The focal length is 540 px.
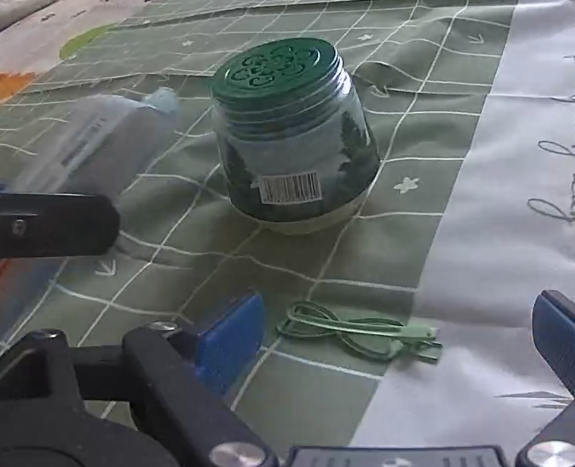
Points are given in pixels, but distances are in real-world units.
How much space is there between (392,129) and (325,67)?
0.098 m

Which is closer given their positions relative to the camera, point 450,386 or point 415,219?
point 450,386

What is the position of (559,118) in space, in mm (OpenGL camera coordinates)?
(162, 67, -288)

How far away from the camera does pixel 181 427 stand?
69 millimetres

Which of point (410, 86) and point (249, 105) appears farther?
point (410, 86)

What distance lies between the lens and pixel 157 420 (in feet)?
0.254

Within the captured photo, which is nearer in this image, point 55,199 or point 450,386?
point 55,199

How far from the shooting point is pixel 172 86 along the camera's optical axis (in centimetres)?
43.3

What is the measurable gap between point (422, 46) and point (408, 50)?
0.042 ft

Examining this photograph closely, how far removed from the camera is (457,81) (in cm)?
35.0

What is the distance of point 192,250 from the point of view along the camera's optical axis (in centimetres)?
28.8

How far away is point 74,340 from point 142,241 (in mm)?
74

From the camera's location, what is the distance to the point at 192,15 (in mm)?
617

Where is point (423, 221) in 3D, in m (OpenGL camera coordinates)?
(0.066, 0.005, -0.254)

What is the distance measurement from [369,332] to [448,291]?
0.038 m

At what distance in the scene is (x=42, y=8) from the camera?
1047 mm

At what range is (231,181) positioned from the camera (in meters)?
0.269

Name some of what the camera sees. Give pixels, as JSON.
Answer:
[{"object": "green hair tie", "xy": [360, 329]}]
